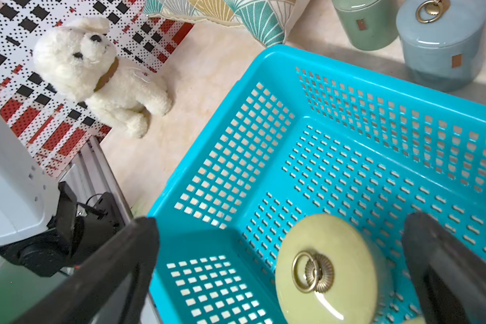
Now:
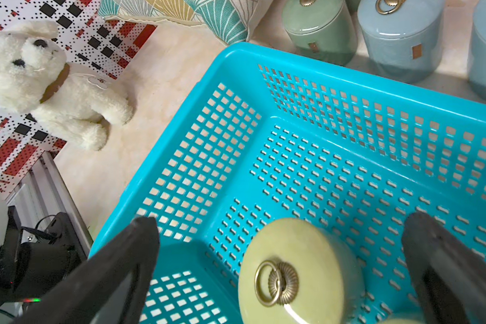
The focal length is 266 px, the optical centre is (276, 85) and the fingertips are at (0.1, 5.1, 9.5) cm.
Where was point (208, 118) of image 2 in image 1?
[246, 115]
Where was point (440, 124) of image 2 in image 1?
[479, 135]
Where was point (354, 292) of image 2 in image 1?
[384, 290]
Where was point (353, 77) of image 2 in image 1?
[390, 84]
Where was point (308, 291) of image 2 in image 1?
[343, 283]
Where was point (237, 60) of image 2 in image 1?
[275, 61]
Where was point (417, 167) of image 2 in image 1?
[451, 175]
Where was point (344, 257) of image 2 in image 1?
[375, 256]
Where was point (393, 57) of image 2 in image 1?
[430, 65]
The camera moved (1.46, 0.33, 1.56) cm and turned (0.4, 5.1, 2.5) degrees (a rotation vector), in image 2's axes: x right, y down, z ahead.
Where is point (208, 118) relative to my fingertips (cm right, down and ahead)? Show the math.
Same point in image 1: (246, 115)
Lens distortion: small
Without the rotation = (246, 115) rotated by (-0.4, -5.1, -2.5) degrees = (223, 119)
Disparity in x = 223 - 208 = 15 px
Pixels from centre = 223 - 276 = -53 px
Depth = (focal length * move right - pixels from centre * move ahead) / disparity = (266 * 1.46 - (-53) * 1.56) / 15 = (388.36 - (-82.68)) / 15 = 471.04 / 15 = 31.4 cm
Right of the camera: about -8.1 cm
Down from the camera: about 3.7 cm
Offset = (right, down, depth) - fingertips = (-8.1, 3.7, 31.4) - (0.1, 5.1, 9.5) = (-8.2, -1.4, 21.9) cm
Would closing now pinch that exact spot? no
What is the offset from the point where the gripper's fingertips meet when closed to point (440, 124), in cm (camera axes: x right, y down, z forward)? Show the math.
Same point in image 1: (479, 135)
Lens distortion: small
Without the rotation = (479, 135) rotated by (-0.4, -5.1, -2.5) degrees = (446, 126)
Disparity in x = 446 - 440 = 6 px, too small to triangulate
Depth: about 19.2 cm
Right of the camera: about 11.8 cm
Down from the camera: about 2.6 cm
Offset = (right, down, depth) - fingertips = (11.8, 2.6, 19.2) - (0.1, 5.1, 9.5) = (11.7, -2.5, 9.7) cm
Would closing now pinch that exact spot? no
